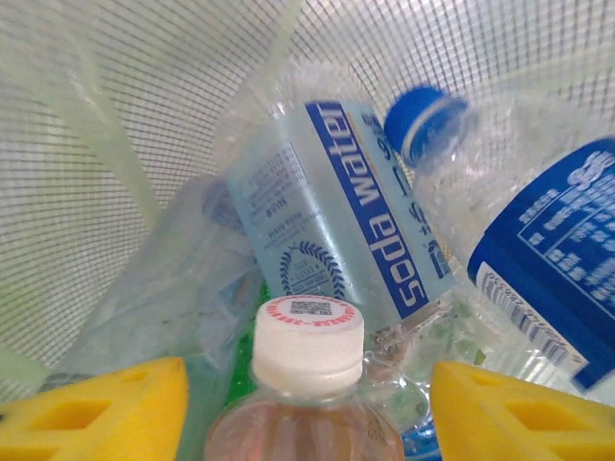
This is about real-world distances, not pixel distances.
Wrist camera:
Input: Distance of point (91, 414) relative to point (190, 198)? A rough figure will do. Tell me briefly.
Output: Roughly 11 centimeters in a straight line.
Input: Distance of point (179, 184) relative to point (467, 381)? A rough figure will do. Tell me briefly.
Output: Roughly 15 centimeters in a straight line.
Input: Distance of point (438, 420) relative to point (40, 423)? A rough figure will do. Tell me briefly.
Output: Roughly 8 centimeters in a straight line.
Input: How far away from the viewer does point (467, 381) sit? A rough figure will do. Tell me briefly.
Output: Estimated at 8 centimeters.
